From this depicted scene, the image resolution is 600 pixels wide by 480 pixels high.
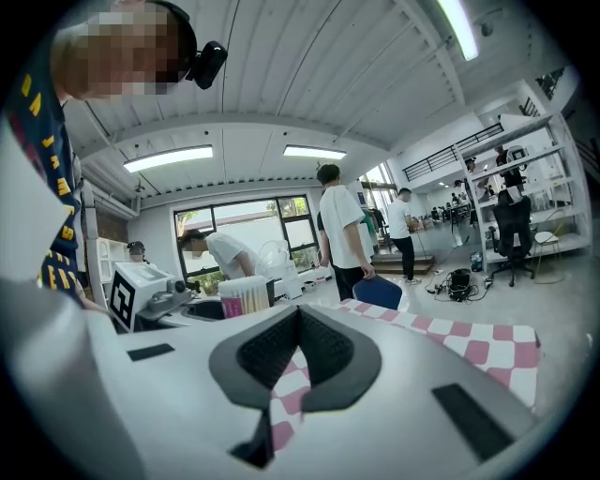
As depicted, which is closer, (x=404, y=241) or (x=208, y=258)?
(x=404, y=241)

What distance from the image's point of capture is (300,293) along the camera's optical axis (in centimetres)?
312.5

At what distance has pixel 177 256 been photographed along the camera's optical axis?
2572 millimetres

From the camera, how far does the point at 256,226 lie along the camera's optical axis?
352.7 centimetres

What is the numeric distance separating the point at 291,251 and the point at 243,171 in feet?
7.502

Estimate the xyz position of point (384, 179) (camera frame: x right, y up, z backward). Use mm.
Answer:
(3636, 2444, -5339)

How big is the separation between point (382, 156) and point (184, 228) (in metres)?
5.051

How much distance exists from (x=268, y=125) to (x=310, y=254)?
3213 mm

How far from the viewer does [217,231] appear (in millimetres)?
3127

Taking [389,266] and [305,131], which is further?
[389,266]

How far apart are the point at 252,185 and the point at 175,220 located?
206.8 centimetres

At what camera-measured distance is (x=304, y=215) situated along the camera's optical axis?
4.065 m

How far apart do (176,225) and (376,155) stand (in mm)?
5059

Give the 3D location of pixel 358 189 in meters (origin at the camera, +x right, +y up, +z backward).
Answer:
(2.084, 1.663, -4.731)

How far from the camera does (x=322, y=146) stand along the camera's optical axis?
249.5cm

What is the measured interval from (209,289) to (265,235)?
189.6 cm

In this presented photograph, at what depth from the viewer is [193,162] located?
1934 millimetres

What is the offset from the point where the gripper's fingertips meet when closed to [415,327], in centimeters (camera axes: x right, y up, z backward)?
(39.3, -25.3, -23.9)

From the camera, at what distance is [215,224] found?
3.103 m

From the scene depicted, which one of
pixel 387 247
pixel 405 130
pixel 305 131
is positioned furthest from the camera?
pixel 387 247

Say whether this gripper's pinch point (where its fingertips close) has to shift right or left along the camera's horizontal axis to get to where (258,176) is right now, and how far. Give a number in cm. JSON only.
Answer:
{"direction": "left", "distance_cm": 98.1}

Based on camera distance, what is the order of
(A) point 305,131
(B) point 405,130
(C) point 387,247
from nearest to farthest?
(A) point 305,131 < (B) point 405,130 < (C) point 387,247

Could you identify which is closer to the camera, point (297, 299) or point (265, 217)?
point (297, 299)

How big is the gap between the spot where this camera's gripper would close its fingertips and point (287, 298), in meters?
3.296

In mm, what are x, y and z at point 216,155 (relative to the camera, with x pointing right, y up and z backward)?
(-1412, 1360, -1979)

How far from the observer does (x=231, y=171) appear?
2571 mm

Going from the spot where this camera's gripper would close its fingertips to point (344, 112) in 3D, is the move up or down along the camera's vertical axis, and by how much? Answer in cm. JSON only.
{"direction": "up", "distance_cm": 195.8}
